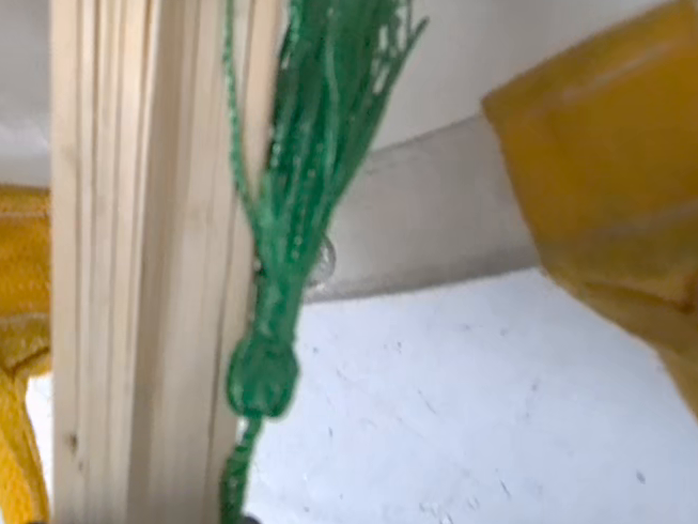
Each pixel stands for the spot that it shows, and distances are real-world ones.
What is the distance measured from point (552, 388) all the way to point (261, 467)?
7.3cm

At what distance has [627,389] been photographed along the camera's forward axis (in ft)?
0.644

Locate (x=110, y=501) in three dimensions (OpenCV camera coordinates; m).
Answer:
(-0.028, 0.026, 0.084)

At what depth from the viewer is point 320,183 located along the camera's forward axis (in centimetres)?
8.2

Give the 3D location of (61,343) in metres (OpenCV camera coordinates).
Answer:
(-0.033, 0.009, 0.079)

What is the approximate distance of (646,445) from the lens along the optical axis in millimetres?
198

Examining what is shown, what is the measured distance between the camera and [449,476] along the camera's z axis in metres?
0.198

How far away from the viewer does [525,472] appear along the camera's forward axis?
0.199 metres

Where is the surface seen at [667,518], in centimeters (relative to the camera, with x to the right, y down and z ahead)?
(6.7, 5.2, 20.0)

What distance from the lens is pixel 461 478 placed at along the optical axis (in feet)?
0.652

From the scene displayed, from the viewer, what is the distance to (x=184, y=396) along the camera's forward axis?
83 millimetres

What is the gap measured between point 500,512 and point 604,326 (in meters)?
0.048

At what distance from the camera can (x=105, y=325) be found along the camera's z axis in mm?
77

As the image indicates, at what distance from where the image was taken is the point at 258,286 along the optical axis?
0.271 ft
